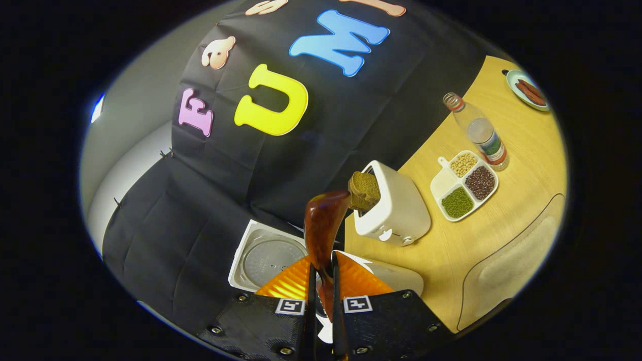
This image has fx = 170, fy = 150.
Q: I need the depth offset of the chopstick holder seen at x=394, y=206 relative to the wooden spoon seen at x=321, y=229, please. (Unit: cm) Tell me briefly.
A: Depth difference is 21.8 centimetres.
Q: ok so the spot at x=356, y=239 and the spot at x=415, y=165, which one is further away from the camera in this shot
Tell me briefly.
A: I'd go with the spot at x=356, y=239.
Q: Tell me if the spot at x=357, y=159 is beyond 100 centimetres from the camera.
A: no
Q: Tell me how much more distant the spot at x=224, y=201 is than the spot at x=332, y=130. (Unit: cm) Tell me briefly.
A: Around 34.2 centimetres deeper.
Q: How much distance lies between the chopstick holder seen at x=394, y=206 and the wooden spoon seen at x=321, y=229, point to point in cm? Tell me briefly.
A: approx 26.7 centimetres
